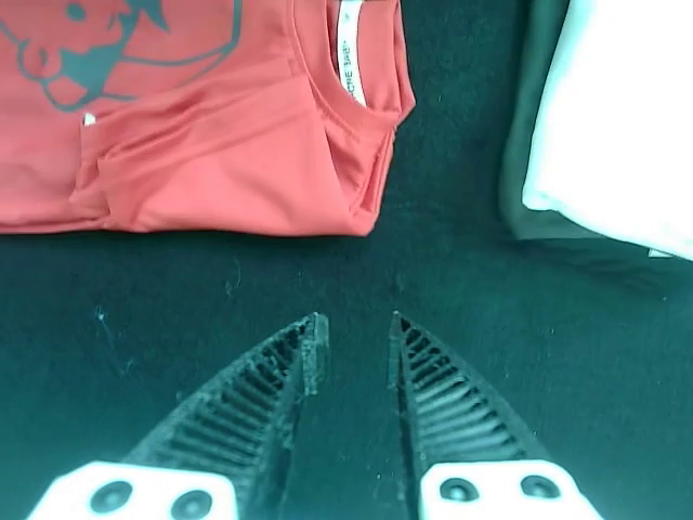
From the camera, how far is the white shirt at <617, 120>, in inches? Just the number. 9.2
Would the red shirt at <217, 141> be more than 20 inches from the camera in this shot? No
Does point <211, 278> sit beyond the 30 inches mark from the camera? No
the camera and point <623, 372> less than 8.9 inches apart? No
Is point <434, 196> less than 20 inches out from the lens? Yes
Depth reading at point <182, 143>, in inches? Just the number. 10.1
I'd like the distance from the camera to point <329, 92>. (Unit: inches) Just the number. 10.1
